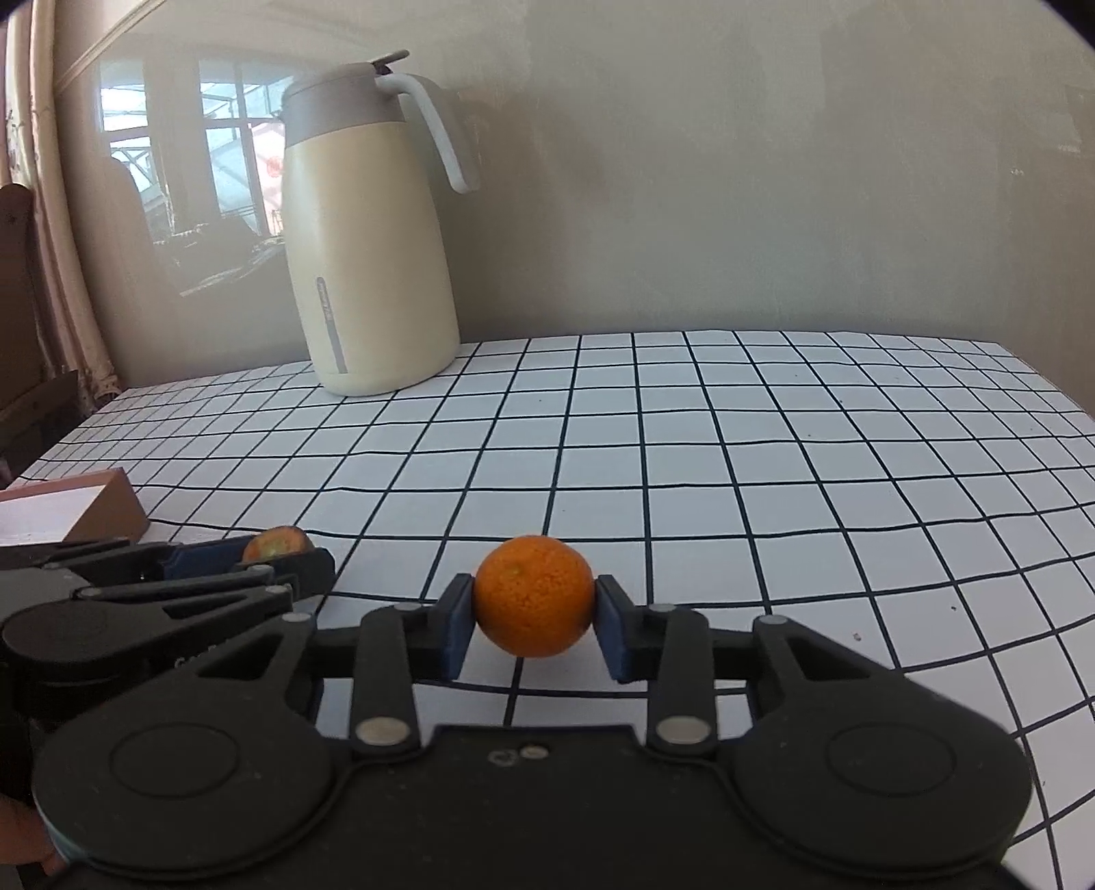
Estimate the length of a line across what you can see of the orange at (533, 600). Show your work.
True size ≈ 3.3 cm
Edge pixels: (533, 536), (533, 656)
Size in the image = 656 - 536 = 120 px
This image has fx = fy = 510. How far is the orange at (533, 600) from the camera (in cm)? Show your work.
Depth = focal length × true size / size in the image = 510 × 3.3 / 120 = 14.0 cm
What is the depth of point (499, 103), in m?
0.380
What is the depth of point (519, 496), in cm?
26.3
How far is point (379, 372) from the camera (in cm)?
38.6
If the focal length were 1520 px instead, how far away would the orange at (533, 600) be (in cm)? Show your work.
Depth = focal length × true size / size in the image = 1520 × 3.3 / 120 = 41.8 cm
